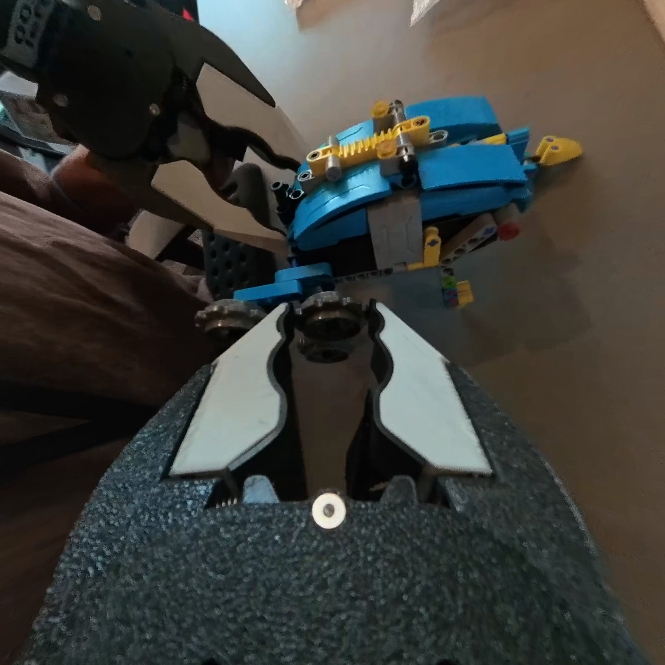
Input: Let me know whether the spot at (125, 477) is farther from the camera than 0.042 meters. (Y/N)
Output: Y
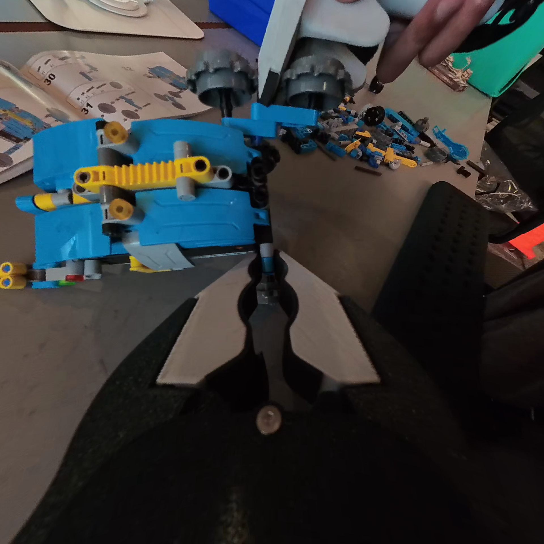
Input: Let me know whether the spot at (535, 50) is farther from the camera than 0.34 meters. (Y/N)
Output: Y
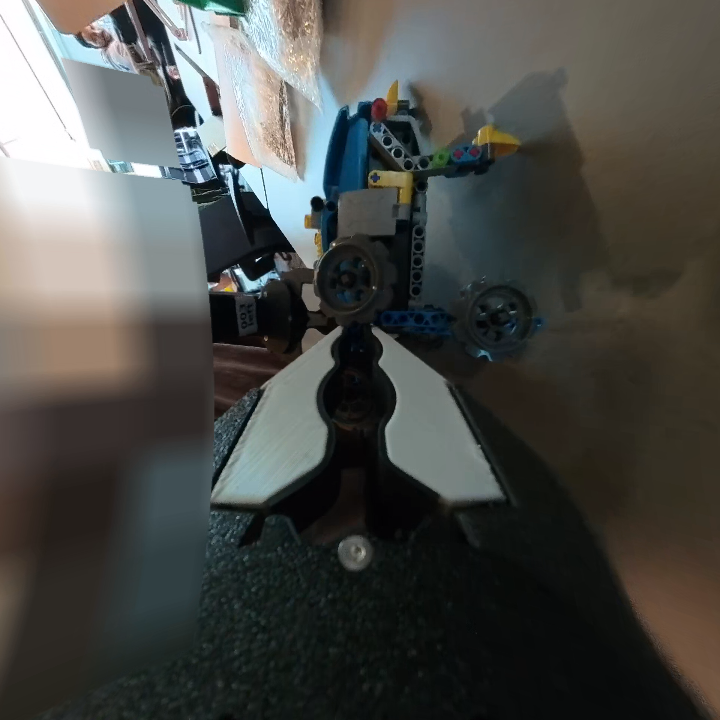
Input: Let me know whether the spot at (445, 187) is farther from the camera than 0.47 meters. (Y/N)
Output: N
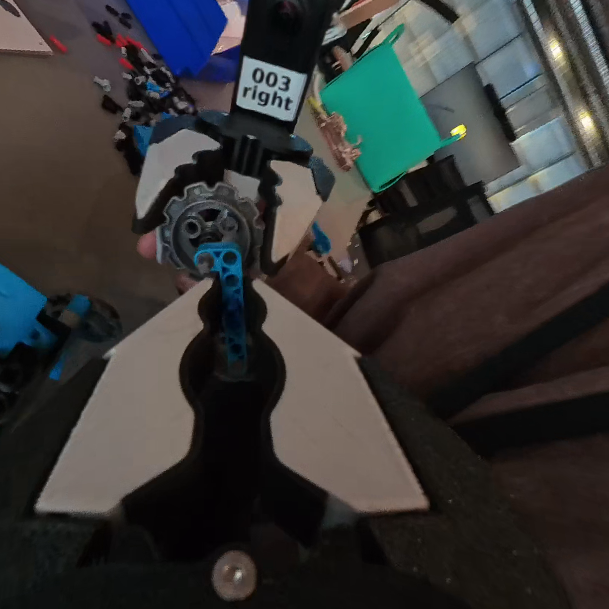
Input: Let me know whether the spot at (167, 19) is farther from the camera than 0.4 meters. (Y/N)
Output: Y
